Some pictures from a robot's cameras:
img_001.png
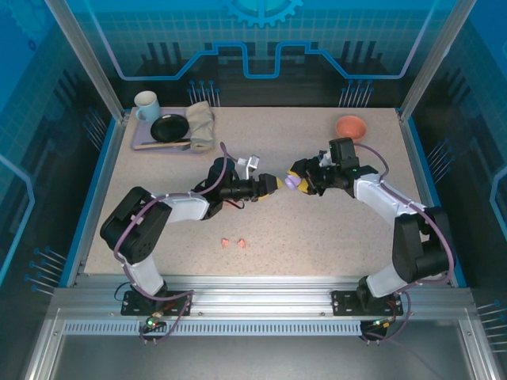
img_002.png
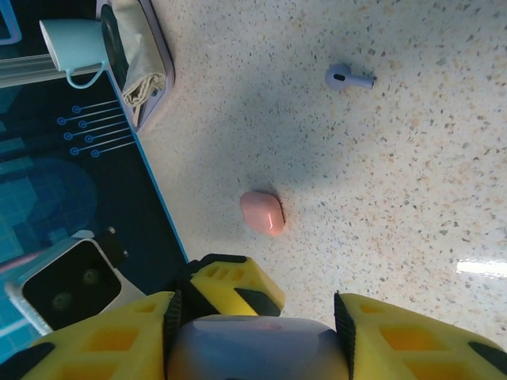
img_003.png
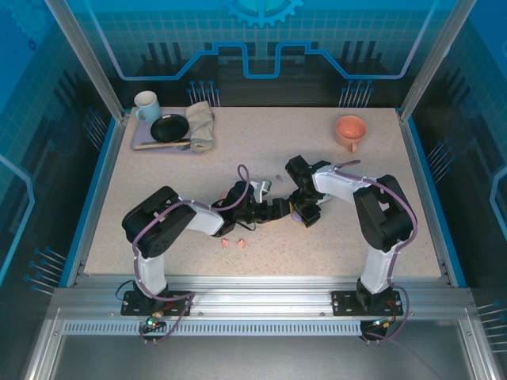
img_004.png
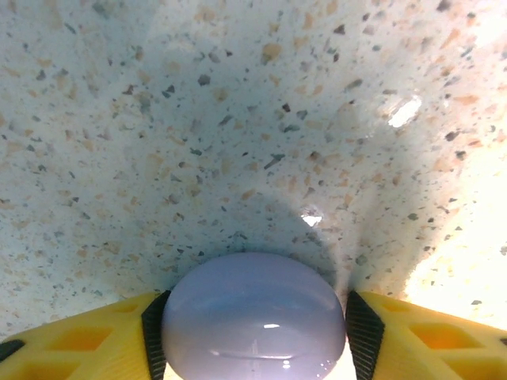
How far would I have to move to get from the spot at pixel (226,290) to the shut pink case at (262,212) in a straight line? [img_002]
14.3cm
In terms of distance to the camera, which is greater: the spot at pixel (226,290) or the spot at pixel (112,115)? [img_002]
The spot at pixel (112,115)
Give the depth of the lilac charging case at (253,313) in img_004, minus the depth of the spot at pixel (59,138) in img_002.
-62.8cm
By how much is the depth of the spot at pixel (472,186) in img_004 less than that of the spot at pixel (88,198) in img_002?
64.1cm
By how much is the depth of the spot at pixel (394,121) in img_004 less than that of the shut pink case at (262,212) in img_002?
24.7cm
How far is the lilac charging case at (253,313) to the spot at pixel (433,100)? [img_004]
6.0cm
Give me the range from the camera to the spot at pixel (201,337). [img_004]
7.5cm
